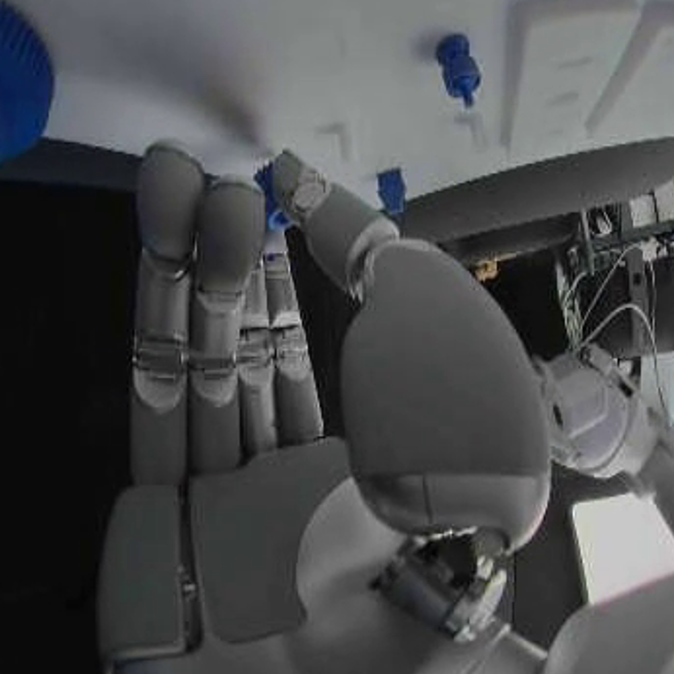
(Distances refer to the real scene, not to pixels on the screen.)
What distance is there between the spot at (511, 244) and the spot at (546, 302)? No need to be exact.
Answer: It's about 56 inches.
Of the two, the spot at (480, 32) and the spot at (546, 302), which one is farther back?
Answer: Farther: the spot at (546, 302)
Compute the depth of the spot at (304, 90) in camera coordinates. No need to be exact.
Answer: 3 inches, roughly.
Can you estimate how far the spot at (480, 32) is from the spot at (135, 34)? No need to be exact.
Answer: Best guess: 5 inches.
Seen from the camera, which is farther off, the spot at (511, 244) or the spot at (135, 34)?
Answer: The spot at (511, 244) is the more distant one.
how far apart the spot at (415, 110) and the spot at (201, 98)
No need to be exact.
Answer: My estimate is 4 inches.
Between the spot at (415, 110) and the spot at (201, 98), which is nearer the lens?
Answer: The spot at (201, 98).
